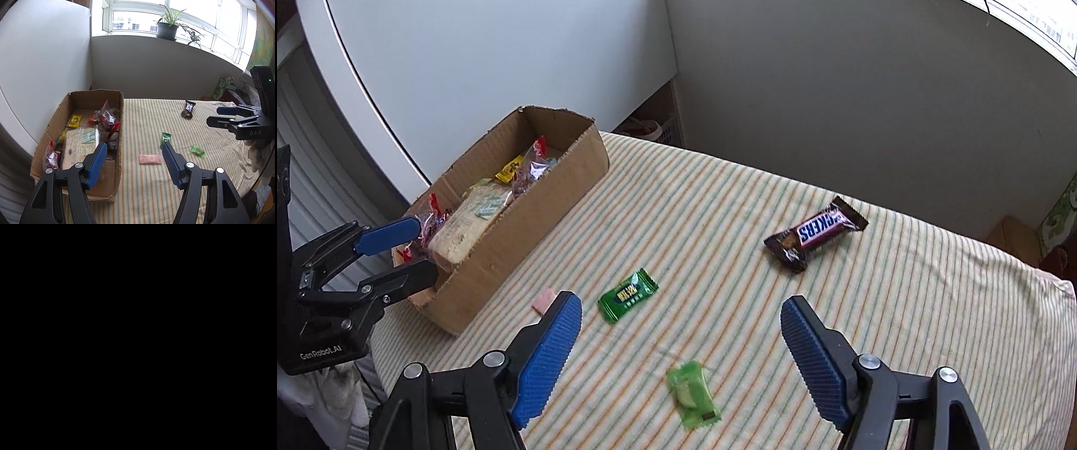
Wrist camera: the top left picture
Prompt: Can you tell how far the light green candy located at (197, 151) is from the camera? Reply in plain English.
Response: I'd estimate 24.0 centimetres.

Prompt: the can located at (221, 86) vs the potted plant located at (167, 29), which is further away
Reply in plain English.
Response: the can

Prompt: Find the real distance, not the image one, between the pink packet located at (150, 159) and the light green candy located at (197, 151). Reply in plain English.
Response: It's about 13.0 centimetres.

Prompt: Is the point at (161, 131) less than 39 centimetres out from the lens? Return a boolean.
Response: True

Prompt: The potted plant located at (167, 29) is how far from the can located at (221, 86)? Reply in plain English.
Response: 71.4 centimetres or so.

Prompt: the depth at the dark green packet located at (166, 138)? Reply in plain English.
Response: Approximately 26.5 centimetres.

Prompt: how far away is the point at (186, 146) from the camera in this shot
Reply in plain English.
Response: I'd estimate 25.6 centimetres.

